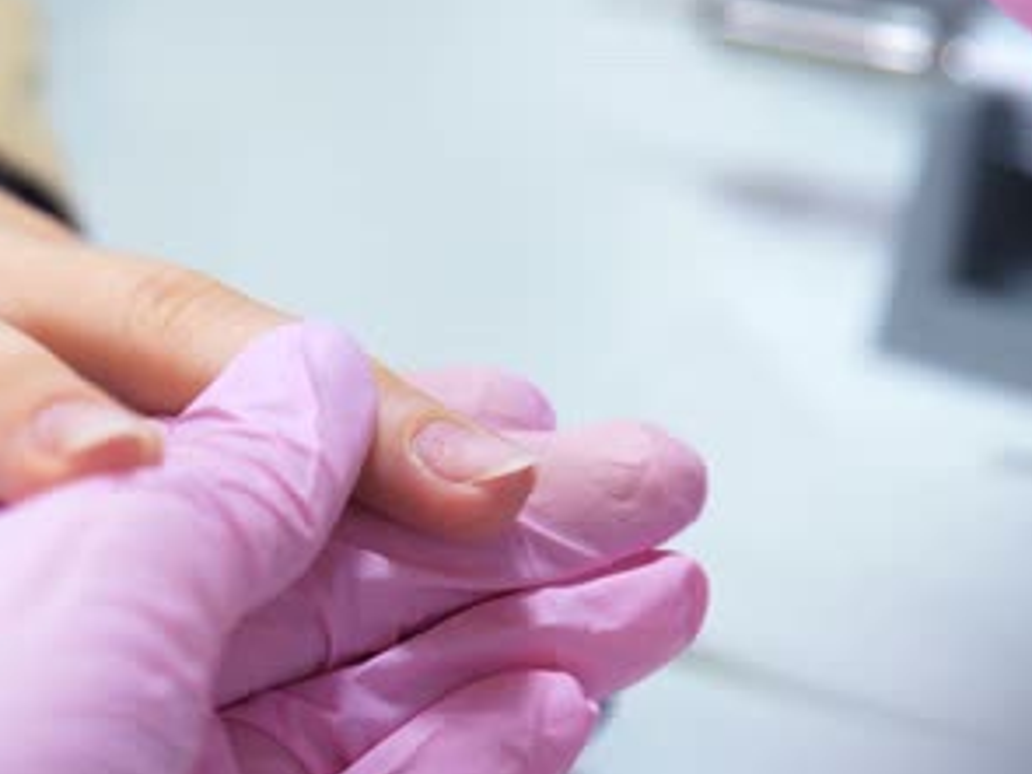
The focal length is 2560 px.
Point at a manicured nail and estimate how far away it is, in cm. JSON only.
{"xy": [467, 453], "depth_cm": 25.5}
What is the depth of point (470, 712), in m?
0.260
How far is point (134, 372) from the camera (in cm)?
27.3
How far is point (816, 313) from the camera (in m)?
0.360
